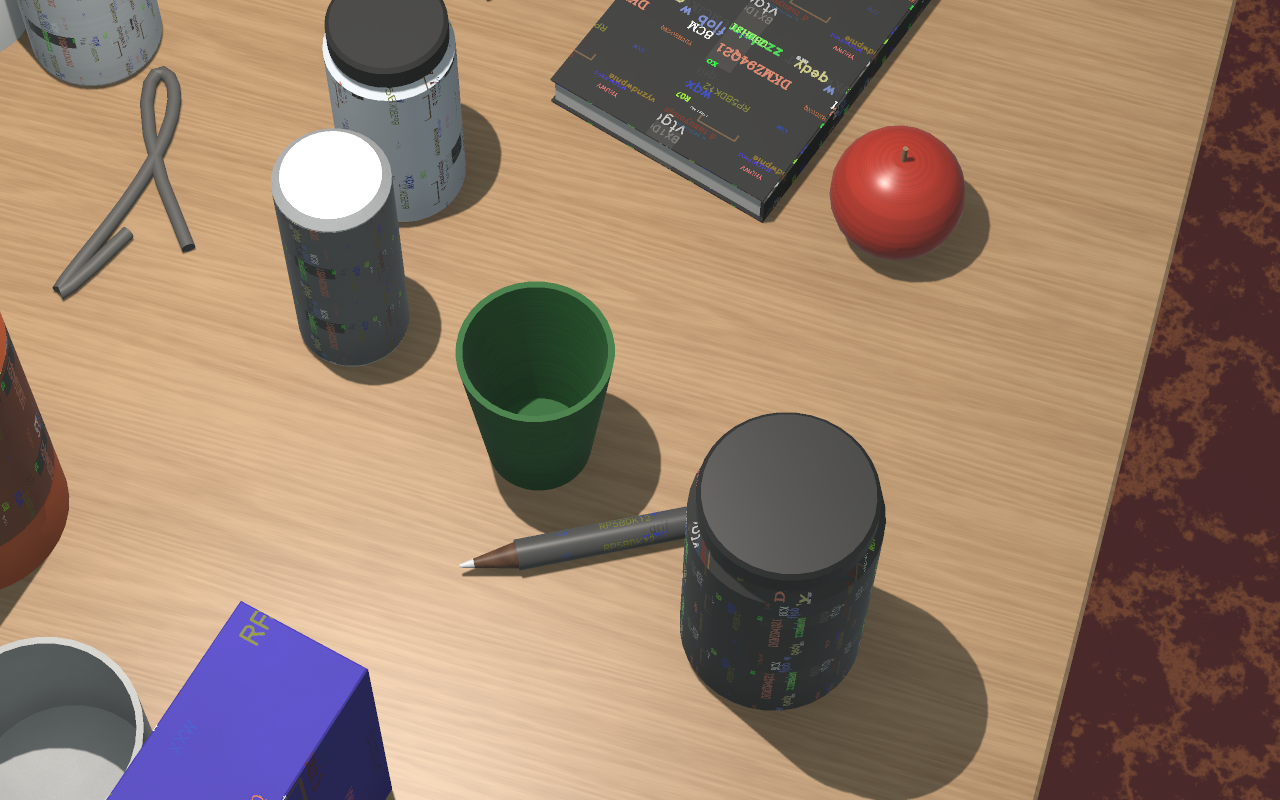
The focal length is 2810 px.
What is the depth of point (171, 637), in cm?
127.4
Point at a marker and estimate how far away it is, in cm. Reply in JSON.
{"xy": [586, 541], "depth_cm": 128.3}
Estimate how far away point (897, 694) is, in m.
1.266
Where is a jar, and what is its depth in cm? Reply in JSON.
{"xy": [780, 560], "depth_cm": 113.5}
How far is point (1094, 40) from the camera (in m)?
1.428
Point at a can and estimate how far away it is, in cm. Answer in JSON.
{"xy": [342, 245], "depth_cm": 123.3}
